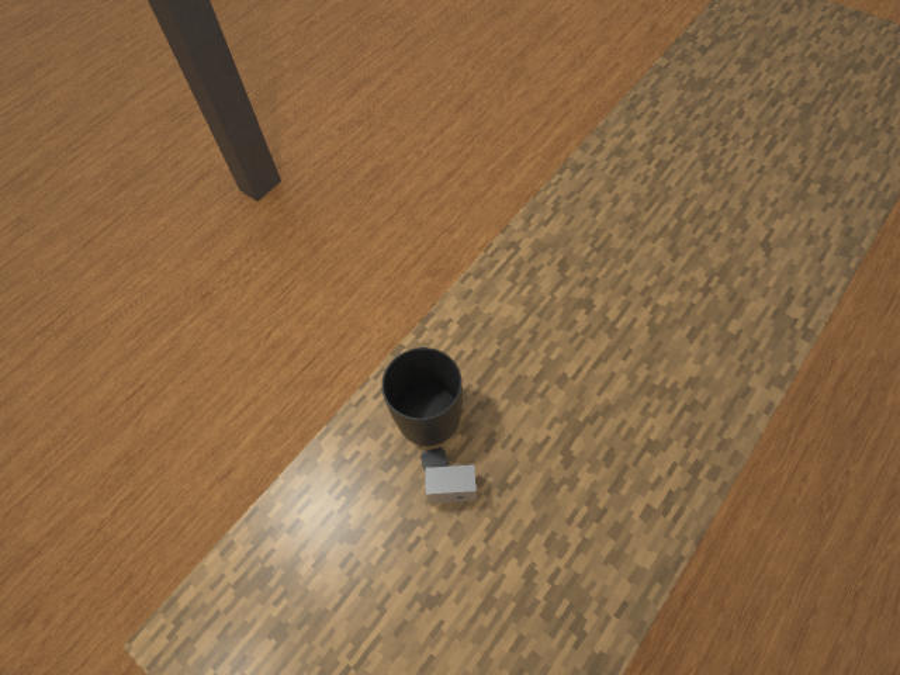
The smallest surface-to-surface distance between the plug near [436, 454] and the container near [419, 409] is 7 mm.
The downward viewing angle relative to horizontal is 60°.
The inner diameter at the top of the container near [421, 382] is 112 mm.
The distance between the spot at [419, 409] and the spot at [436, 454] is 83 mm.
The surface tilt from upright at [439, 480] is 90°.
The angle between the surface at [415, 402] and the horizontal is 0°.
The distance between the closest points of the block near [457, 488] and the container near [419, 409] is 47 mm.
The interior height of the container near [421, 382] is 116 mm.
